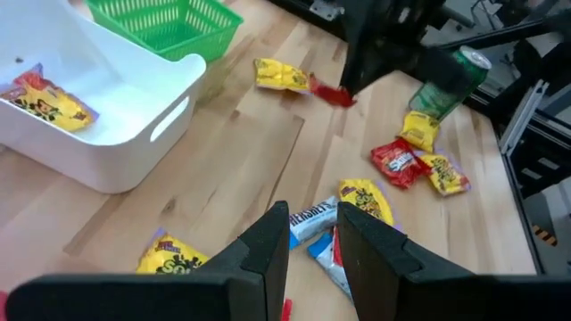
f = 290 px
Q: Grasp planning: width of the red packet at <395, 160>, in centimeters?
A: 6.3 cm.
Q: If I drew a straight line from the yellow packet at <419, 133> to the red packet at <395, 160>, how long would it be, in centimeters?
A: 8.8 cm.
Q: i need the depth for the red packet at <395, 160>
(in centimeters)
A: 39.5 cm.
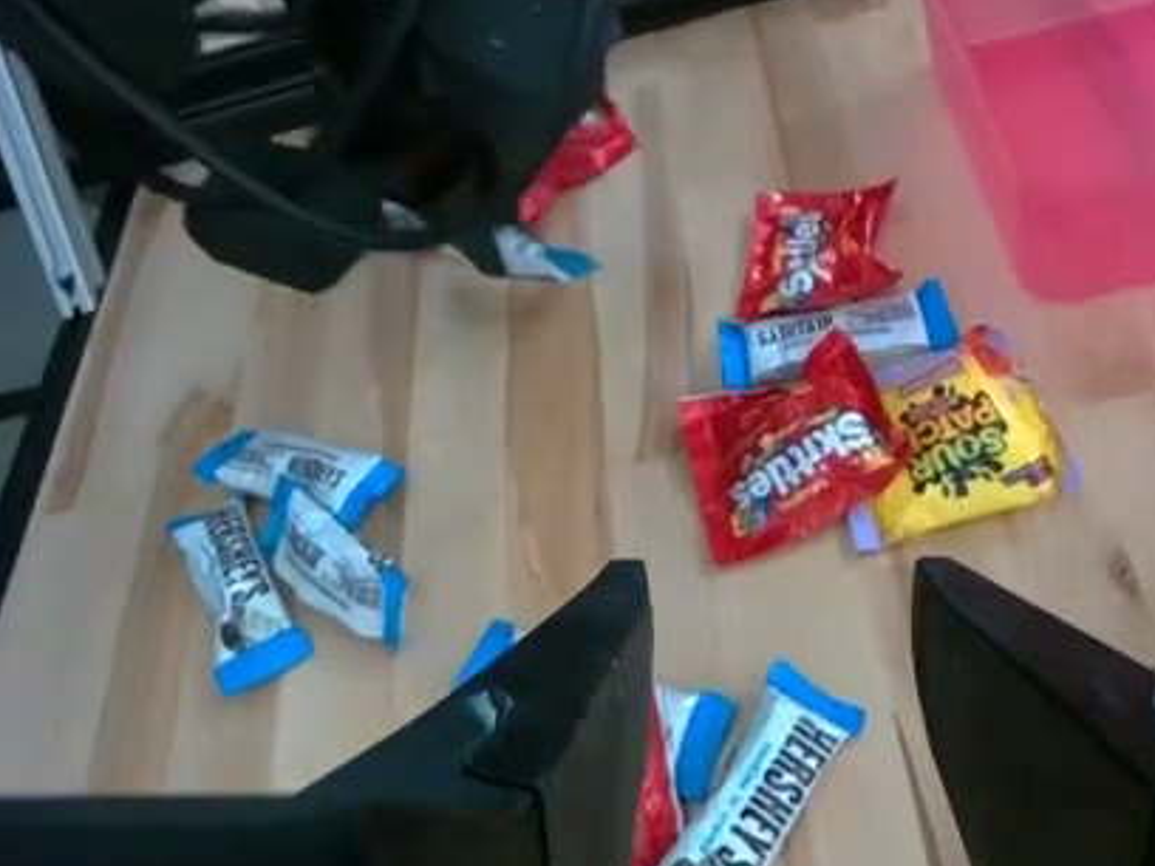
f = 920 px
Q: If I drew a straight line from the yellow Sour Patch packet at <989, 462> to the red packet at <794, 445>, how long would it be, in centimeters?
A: 6.8 cm.
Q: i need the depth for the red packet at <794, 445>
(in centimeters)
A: 33.2 cm.
